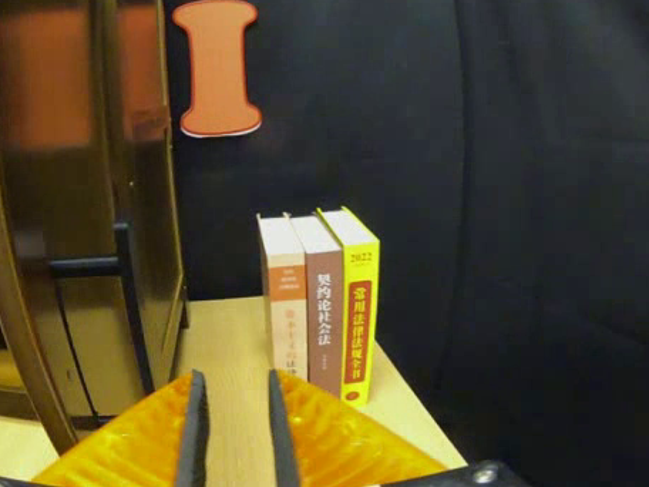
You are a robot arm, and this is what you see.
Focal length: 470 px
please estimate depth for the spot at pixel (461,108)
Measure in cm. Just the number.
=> 90.7
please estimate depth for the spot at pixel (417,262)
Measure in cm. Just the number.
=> 93.1
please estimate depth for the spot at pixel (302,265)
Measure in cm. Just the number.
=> 32.9
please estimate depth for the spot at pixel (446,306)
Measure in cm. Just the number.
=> 99.5
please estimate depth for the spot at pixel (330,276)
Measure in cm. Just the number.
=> 33.3
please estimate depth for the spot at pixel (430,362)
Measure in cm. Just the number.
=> 102.9
